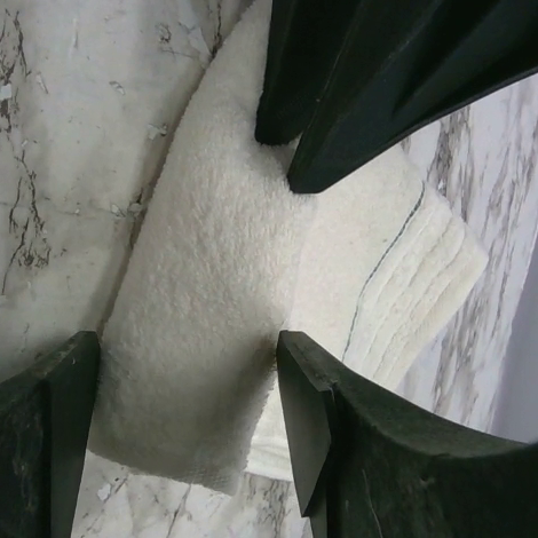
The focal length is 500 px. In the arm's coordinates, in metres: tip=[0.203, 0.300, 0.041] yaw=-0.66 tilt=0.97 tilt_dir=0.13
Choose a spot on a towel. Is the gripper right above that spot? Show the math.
Towel: at (250, 248)
Going straight down, the gripper lands at: (179, 335)
Gap right in the picture ≈ 0.024 m
Gap up in the picture ≈ 0.024 m
Picture right, in the arm's axes = (cos(yaw), sin(yaw)) = (cos(-0.66), sin(-0.66)) = (0.790, -0.613)
Picture up, in the arm's axes = (-sin(yaw), cos(yaw)) = (0.613, 0.790)
Move = gap right * picture right + gap up * picture up = 0.024 * (0.790, -0.613) + 0.024 * (0.613, 0.790) = (0.034, 0.004) m
New position = tip + move = (0.203, 0.300) + (0.034, 0.004) = (0.237, 0.304) m
Length of the move = sqrt(0.034^2 + 0.004^2) = 0.034 m
Lined up (within 0.02 m)? 0.034 >= 0.02, so no
